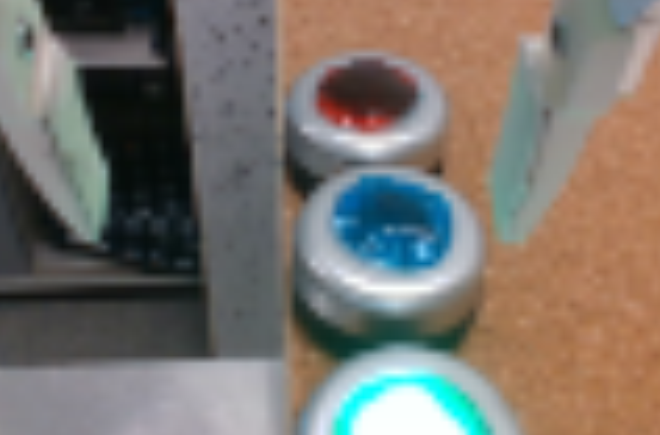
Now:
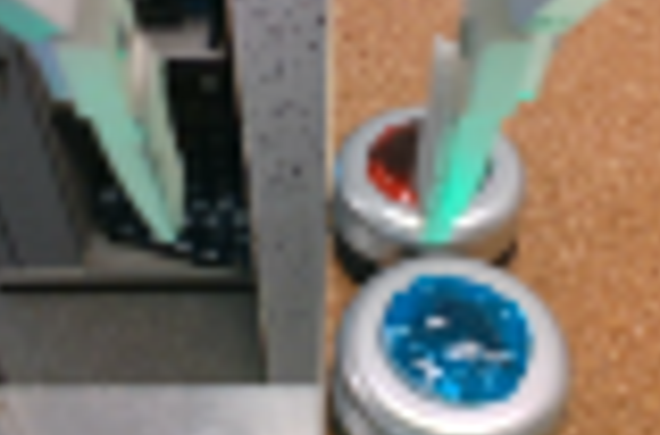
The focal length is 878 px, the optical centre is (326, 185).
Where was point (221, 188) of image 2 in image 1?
[167, 195]
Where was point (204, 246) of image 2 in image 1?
[152, 254]
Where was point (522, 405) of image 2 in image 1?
[447, 271]
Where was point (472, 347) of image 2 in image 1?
[407, 229]
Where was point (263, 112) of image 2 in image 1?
[208, 112]
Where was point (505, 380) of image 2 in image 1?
[434, 252]
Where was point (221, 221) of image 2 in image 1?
[168, 229]
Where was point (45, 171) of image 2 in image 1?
out of view
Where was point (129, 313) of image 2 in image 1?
[77, 321]
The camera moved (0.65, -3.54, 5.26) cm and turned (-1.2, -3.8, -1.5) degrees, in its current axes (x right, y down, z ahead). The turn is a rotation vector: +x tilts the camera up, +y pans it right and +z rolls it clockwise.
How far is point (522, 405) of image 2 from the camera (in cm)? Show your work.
Same point in image 1: (447, 271)
Lens distortion: small
Without the rotation = (447, 271) rotated by (1.2, 3.8, 1.5) degrees = (505, 257)
Parallax in y = 257 - 405 = -148 px
Pixels from centre = 257 - 185 = 72 px
Depth = (focal length * move down - pixels from centre * move ahead) / parallax = (878 * (-3.54) - 72 * 5.26) / (-148) = (-3108.12 - 378.72) / (-148) = -3486.84 / (-148) = 23.6 cm
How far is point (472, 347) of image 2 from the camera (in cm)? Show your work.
Same point in image 1: (407, 229)
Lens distortion: small
Without the rotation = (407, 229) rotated by (1.2, 3.8, 1.5) degrees = (465, 214)
Parallax in y = 214 - 347 = -133 px
Pixels from centre = 214 - 185 = 29 px
Depth = (focal length * move down - pixels from centre * move ahead) / parallax = (878 * (-3.54) - 29 * 5.26) / (-133) = (-3108.12 - 152.54) / (-133) = -3260.66 / (-133) = 24.5 cm
